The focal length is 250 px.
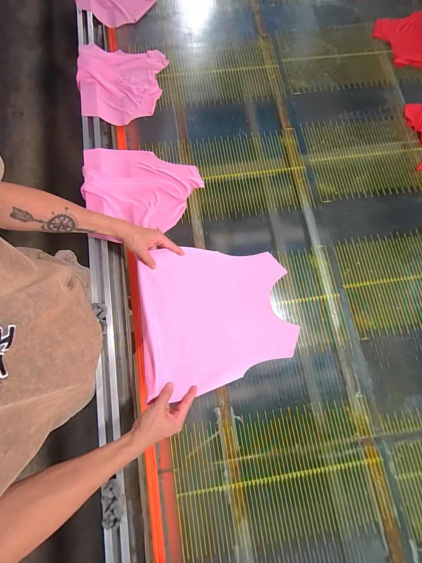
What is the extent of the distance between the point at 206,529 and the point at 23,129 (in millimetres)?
2274

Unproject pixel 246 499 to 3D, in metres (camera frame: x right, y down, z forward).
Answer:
(0.073, 0.491, 0.659)

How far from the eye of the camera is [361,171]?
81.3 cm

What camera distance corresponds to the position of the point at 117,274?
2.209 feet

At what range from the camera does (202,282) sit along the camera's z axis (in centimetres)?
67.8

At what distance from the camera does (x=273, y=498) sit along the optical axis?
0.66 meters

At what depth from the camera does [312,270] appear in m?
0.75

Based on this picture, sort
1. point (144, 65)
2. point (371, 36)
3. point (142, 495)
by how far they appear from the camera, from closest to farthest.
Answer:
point (142, 495), point (144, 65), point (371, 36)

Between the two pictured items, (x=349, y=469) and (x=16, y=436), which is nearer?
(x=16, y=436)

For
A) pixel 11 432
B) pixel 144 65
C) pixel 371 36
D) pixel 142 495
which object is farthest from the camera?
pixel 371 36

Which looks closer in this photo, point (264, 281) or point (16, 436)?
point (16, 436)

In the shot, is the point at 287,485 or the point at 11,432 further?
the point at 287,485

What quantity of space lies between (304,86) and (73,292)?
39.54 inches

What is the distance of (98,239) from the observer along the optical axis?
0.65 metres

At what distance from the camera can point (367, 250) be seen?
776 mm

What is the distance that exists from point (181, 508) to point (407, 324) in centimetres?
73.5

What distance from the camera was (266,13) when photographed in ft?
2.83

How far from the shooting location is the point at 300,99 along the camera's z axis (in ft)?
2.75

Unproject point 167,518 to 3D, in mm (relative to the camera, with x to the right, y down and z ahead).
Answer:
(-106, 529, 640)

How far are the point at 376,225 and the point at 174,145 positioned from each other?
2.186 feet

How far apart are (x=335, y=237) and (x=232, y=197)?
0.33 m

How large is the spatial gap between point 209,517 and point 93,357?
49.3cm

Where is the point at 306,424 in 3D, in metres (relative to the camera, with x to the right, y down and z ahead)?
(0.227, 0.340, 0.696)
